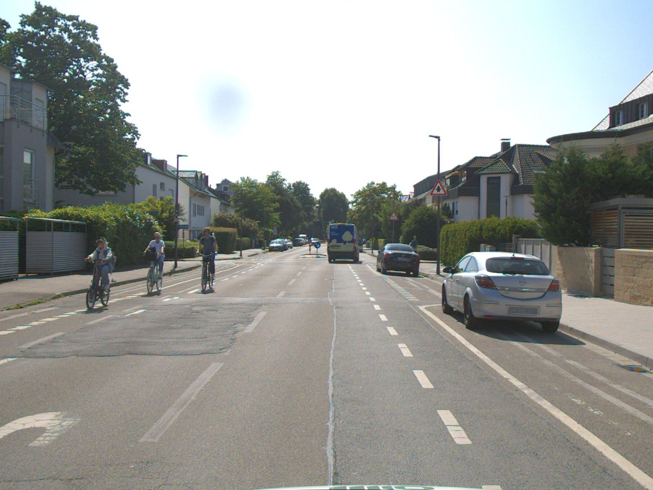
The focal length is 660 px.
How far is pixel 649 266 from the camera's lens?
15.5m

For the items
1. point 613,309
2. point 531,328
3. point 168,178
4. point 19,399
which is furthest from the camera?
point 168,178

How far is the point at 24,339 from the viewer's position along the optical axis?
1042 centimetres

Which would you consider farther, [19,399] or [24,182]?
[24,182]

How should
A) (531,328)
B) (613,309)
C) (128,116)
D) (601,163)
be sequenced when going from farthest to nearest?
(128,116)
(601,163)
(613,309)
(531,328)

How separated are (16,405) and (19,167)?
86.7 feet

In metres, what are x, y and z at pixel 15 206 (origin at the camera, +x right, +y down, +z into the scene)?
(-13.64, -1.63, 29.37)

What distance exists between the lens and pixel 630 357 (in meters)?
9.39

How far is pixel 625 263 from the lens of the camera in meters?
16.7

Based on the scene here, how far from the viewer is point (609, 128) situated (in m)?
37.2

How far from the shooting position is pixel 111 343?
31.8ft

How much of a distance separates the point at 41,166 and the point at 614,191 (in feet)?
83.3

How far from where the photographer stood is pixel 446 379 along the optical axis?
7.32m

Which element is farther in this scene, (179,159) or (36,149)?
(179,159)

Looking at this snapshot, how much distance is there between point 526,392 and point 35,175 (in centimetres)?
2951

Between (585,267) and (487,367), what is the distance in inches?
492

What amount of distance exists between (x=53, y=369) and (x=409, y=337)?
5.20 m

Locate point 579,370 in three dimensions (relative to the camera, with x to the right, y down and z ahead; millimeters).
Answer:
(3215, 1517, 8290)

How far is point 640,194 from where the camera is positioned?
748 inches

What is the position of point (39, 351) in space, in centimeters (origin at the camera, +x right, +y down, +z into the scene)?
(-389, 138, 908)

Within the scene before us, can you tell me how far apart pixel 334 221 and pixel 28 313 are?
105 ft

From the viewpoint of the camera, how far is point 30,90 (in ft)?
112

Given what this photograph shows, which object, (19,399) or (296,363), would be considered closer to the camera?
(19,399)
